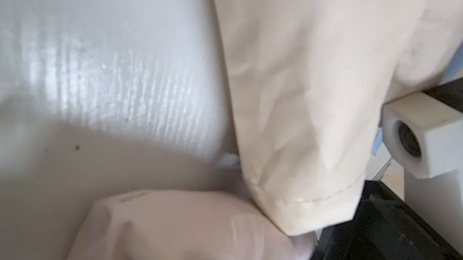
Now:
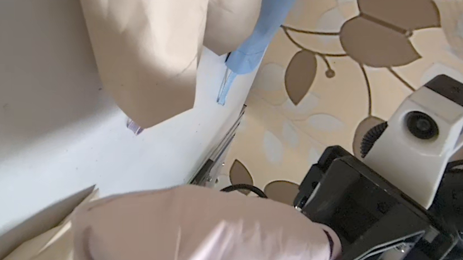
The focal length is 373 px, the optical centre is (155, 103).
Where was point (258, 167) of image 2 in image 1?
hidden
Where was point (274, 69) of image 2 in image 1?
hidden
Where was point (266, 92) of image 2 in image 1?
hidden
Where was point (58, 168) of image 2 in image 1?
hidden
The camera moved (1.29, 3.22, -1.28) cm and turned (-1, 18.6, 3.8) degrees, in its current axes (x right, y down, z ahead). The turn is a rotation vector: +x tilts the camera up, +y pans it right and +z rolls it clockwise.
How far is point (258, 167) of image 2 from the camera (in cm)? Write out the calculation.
Match in image 1: hidden, so can't triangulate
Depth: about 87.9 cm
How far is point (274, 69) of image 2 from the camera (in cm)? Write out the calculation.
Match in image 1: hidden, so can't triangulate
Depth: about 78.8 cm
